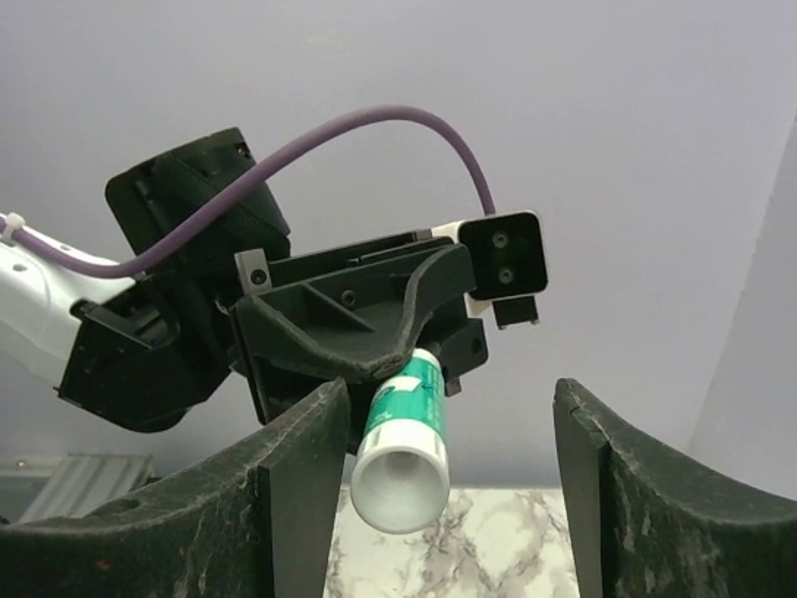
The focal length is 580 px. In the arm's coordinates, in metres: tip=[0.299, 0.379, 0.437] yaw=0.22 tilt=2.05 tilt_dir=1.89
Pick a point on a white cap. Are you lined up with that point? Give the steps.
White cap: at (402, 468)
Where the gripper would land if it went straight down: (450, 393)
Error right in the picture ≈ -0.009 m
Error up in the picture ≈ -0.036 m
Picture right, in the arm's axes = (cos(yaw), sin(yaw)) = (cos(0.22), sin(0.22)) = (0.976, 0.218)
Picture up, in the arm's axes = (-sin(yaw), cos(yaw)) = (-0.218, 0.976)
Move = error right × picture right + error up × picture up = -0.009 × (0.976, 0.218) + (-0.036) × (-0.218, 0.976) = (-0.001, -0.037) m
New position = tip + move = (0.299, 0.379) + (-0.001, -0.037) = (0.298, 0.342) m
Distance to move = √((-0.001)² + (-0.037)²) = 0.037 m
Lined up (within 0.02 m)? 0.037 ≥ 0.02, so no
